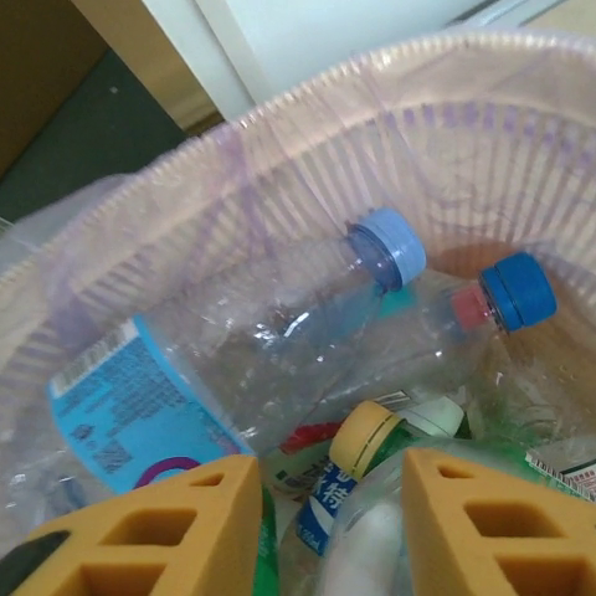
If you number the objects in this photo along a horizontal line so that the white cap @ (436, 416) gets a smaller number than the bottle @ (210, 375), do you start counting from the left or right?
Right.

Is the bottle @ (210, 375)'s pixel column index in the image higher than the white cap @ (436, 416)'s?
No.

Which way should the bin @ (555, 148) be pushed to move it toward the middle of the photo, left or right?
Left.

